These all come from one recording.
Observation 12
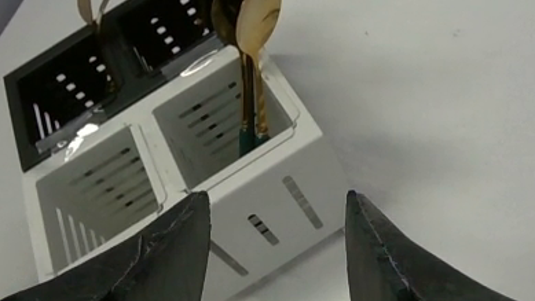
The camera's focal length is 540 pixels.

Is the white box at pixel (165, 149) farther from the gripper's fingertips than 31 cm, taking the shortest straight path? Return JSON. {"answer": false}
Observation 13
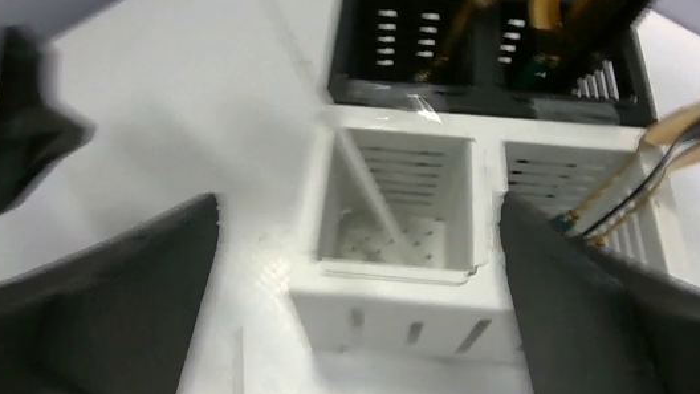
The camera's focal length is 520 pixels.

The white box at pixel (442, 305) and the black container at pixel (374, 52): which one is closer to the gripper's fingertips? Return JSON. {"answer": "white box"}
